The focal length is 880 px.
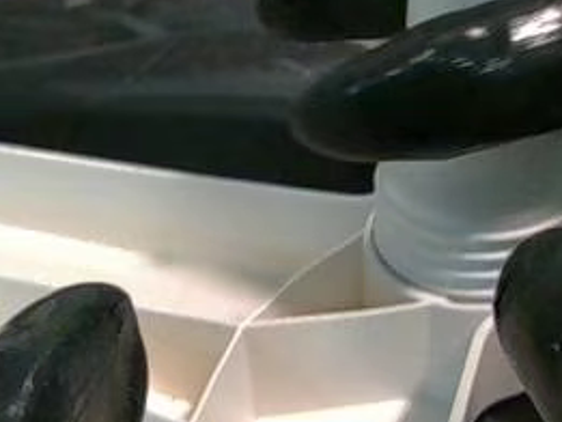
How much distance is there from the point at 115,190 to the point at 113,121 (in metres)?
0.065

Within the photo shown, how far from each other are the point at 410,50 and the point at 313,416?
84mm

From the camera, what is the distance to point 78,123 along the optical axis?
0.295 m

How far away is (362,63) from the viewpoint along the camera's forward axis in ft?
0.534

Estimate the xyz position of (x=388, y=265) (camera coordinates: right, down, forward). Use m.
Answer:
(0.025, 0.013, 0.204)

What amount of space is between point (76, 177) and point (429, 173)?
0.100 m

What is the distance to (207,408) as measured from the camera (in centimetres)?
18.0

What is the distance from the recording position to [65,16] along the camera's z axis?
36.2cm

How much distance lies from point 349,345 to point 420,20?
7.1cm

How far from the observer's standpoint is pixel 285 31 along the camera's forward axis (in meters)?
0.235

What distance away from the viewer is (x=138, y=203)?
0.770ft

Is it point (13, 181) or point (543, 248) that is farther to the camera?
point (13, 181)

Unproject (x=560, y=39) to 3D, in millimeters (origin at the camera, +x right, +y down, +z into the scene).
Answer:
(49, -30, 156)

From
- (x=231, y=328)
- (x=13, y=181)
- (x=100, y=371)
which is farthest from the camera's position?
(x=13, y=181)

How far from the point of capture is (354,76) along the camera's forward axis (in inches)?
6.40

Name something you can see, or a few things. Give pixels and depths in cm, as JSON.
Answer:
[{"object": "collared socket", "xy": [479, 229], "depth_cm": 18.7}]

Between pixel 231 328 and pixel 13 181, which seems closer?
pixel 231 328

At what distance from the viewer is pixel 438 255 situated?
19.3 centimetres
